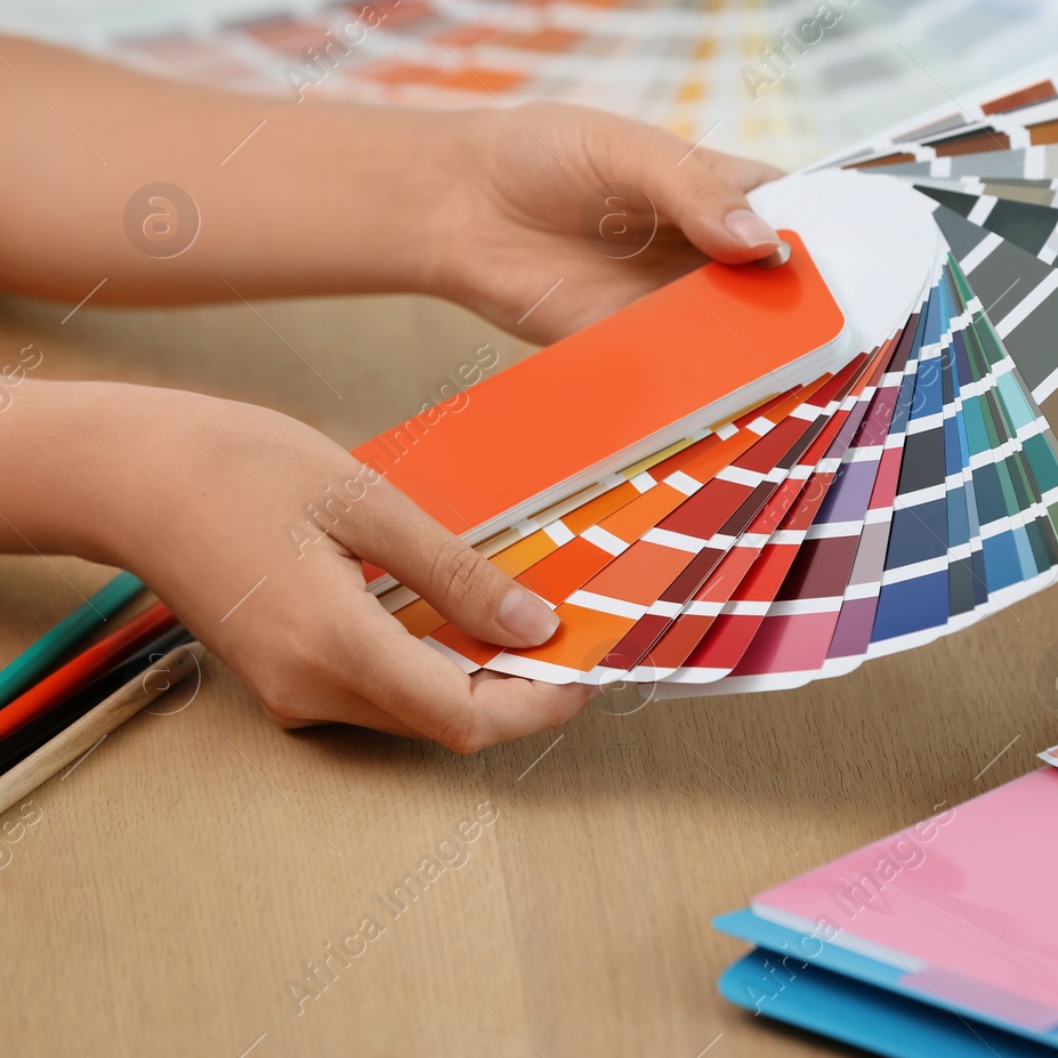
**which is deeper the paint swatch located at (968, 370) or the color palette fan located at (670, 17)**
the color palette fan

